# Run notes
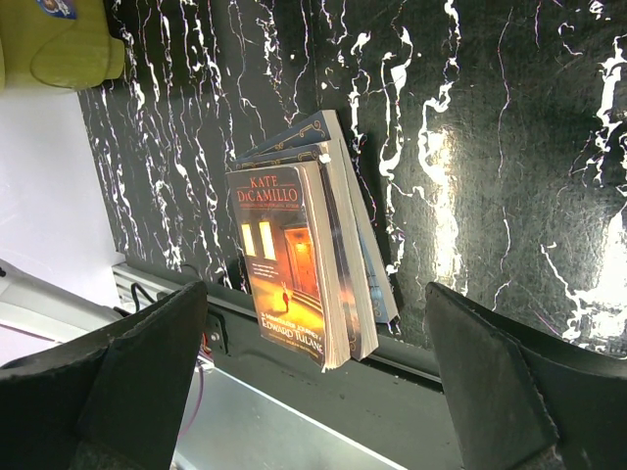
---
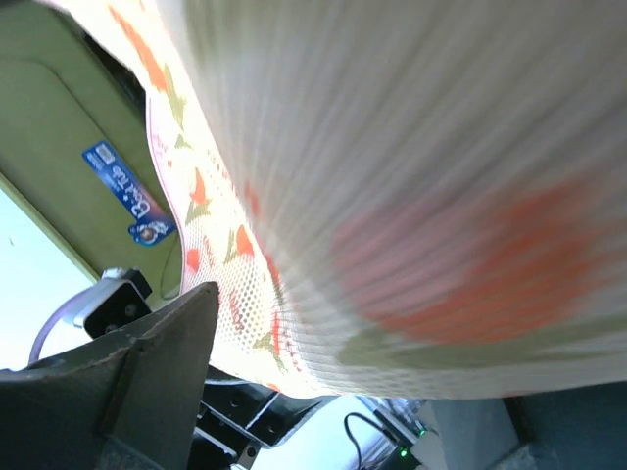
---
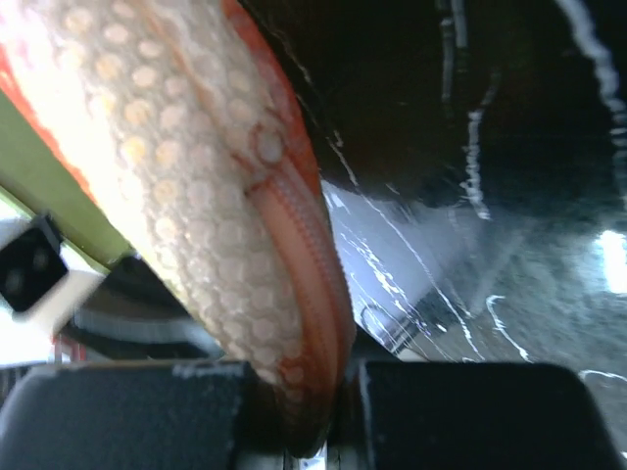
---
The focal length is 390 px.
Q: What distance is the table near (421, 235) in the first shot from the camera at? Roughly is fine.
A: around 345 mm
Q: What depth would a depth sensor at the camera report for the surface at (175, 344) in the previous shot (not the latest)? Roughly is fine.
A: around 102 mm
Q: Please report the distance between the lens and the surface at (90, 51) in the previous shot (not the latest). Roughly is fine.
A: around 394 mm
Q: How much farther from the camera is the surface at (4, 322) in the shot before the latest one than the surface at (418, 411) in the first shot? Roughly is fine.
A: 129 mm
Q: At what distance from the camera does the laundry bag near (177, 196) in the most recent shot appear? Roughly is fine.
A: around 62 mm
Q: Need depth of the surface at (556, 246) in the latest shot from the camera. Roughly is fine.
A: around 67 mm
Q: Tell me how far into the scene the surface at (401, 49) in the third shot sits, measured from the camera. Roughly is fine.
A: around 61 mm
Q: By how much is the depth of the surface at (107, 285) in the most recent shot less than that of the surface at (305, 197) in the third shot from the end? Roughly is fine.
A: 124 mm
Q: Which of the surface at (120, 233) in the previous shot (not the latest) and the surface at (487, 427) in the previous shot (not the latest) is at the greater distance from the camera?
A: the surface at (120, 233) in the previous shot (not the latest)
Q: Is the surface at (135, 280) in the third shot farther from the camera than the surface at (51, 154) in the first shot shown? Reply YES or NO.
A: NO
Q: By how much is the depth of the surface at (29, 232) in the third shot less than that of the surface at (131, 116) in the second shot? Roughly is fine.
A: 204 mm
